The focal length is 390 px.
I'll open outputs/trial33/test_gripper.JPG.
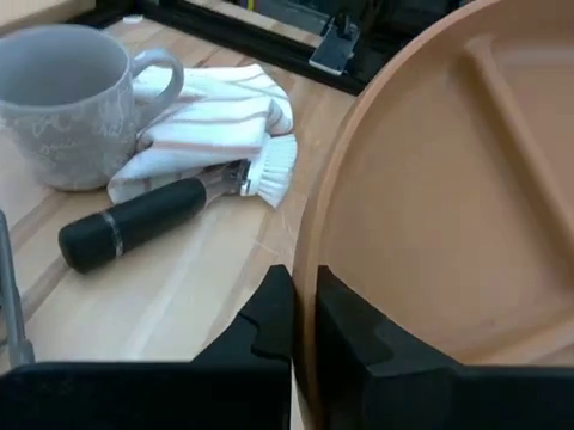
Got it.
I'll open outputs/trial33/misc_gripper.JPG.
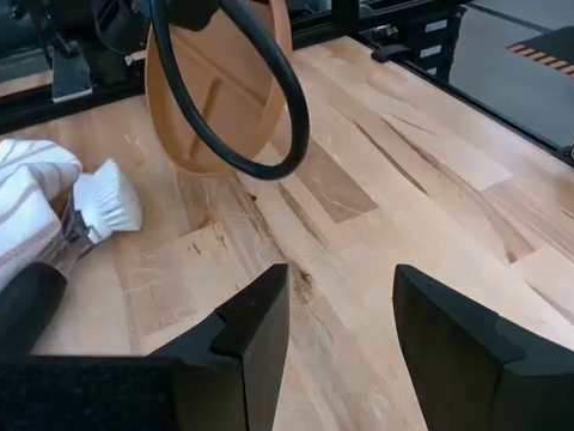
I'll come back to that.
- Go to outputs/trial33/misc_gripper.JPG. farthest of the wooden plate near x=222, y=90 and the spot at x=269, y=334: The wooden plate near x=222, y=90.
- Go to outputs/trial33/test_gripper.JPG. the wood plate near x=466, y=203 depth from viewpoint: 5 inches.
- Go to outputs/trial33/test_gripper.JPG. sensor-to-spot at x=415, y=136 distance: 5 inches.
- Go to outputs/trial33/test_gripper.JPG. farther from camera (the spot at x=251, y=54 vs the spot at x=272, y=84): The spot at x=251, y=54.
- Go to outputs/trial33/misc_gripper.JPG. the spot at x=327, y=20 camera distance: 25 inches.
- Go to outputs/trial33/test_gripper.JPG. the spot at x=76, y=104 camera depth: 9 inches.
